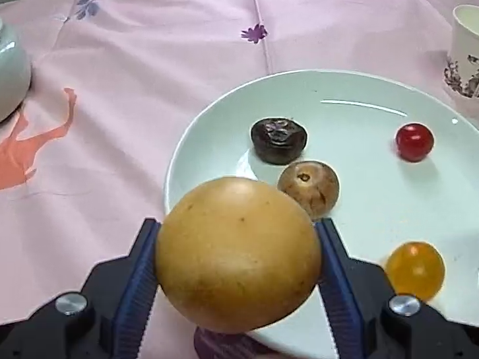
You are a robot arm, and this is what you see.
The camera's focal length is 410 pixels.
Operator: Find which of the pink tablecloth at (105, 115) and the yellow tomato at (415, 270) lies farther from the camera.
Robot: pink tablecloth
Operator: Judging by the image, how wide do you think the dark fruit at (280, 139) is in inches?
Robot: 1.6
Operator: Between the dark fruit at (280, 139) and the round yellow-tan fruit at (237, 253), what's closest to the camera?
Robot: round yellow-tan fruit
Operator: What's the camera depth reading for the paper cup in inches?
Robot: 13.1
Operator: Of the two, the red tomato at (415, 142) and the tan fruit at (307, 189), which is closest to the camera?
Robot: tan fruit
